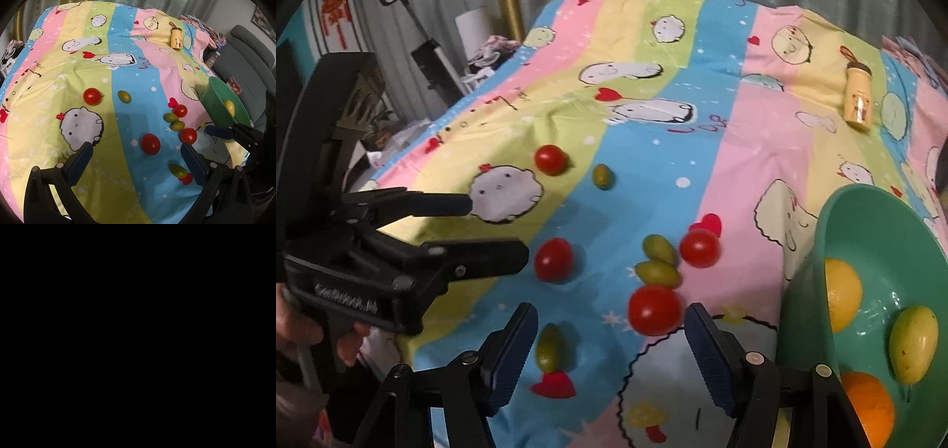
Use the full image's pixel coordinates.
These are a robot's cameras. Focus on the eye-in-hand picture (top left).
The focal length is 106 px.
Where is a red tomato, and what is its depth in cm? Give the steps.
Pixel: (150, 143)
Opposite edges: (143, 151), (157, 136)
Size in the image = √((157 - 143)² + (151 - 136)²) = 21 px
Actual size ≈ 2.9 cm
Distance = focal length · actual size / size in the image = 106 · 2.9 / 21 = 14.6 cm
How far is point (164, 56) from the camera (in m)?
0.372
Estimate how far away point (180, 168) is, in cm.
13.8
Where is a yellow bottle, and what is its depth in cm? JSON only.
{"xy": [176, 40], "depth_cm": 45.9}
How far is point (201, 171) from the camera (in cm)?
6.1
